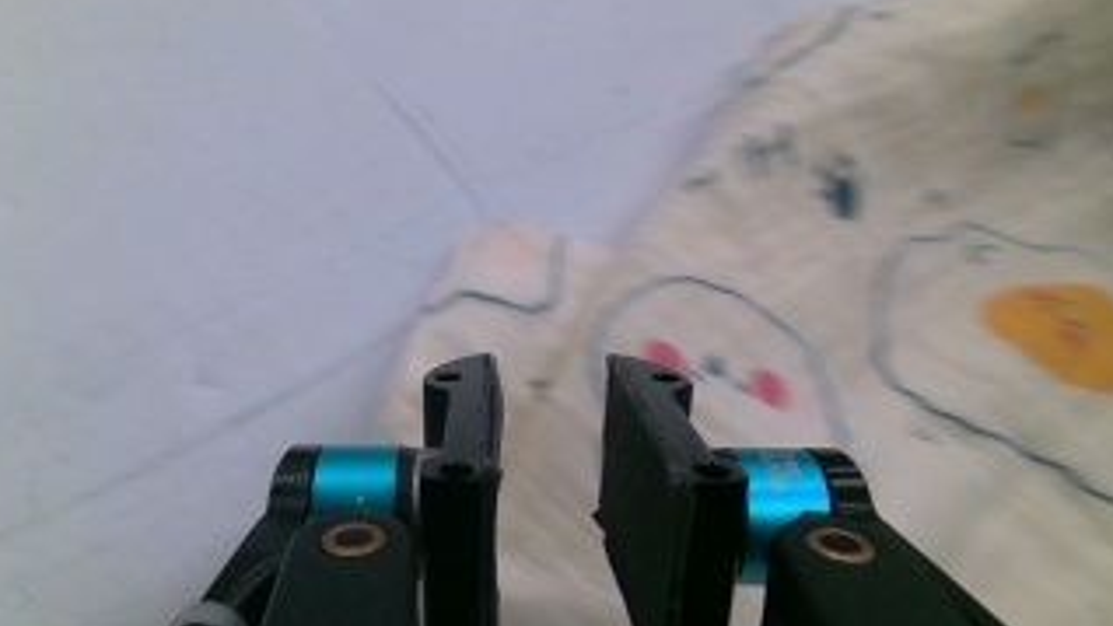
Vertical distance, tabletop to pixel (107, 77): 0 inches
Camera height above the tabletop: 5 inches
